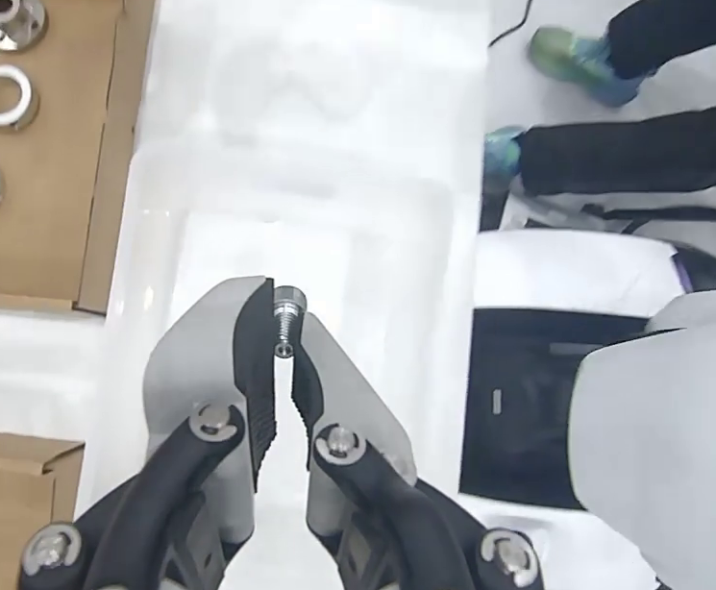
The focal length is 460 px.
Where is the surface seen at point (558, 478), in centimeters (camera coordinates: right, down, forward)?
(30.6, 28.0, 73.4)

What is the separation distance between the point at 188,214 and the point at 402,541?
0.34m

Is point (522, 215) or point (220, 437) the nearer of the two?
point (220, 437)

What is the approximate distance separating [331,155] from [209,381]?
32.4 cm

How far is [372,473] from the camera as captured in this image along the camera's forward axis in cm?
8.4

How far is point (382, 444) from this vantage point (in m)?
0.09

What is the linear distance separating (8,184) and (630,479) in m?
0.53

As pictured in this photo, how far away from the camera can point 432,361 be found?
37.5 centimetres

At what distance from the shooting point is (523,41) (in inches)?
49.30

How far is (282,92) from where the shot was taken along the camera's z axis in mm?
386

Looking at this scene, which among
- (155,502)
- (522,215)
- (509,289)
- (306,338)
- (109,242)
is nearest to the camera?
(155,502)

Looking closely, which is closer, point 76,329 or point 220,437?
point 220,437

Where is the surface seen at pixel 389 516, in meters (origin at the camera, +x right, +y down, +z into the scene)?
(0.006, 0.037, 0.077)

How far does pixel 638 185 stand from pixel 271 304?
3.208 ft

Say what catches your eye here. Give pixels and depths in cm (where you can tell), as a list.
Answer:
- small metal bolt [287, 318]: 13.2 cm
- metal flange [12, 19]: 32.8 cm
- clear plastic tray [297, 191]

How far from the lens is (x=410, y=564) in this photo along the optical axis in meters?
0.07

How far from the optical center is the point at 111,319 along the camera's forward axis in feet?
1.10

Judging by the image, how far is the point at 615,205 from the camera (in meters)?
1.16
